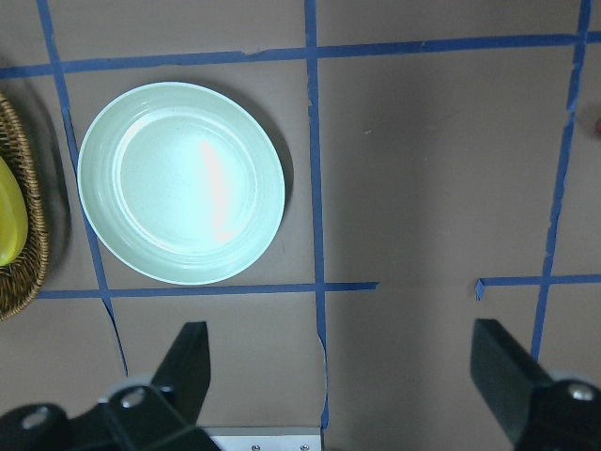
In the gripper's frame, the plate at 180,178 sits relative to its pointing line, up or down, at 2.6 centimetres up.
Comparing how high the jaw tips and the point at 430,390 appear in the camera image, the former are higher.
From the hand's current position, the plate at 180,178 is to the left.
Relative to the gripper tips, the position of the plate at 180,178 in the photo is higher.
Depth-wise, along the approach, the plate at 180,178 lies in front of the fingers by 28.3 centimetres.
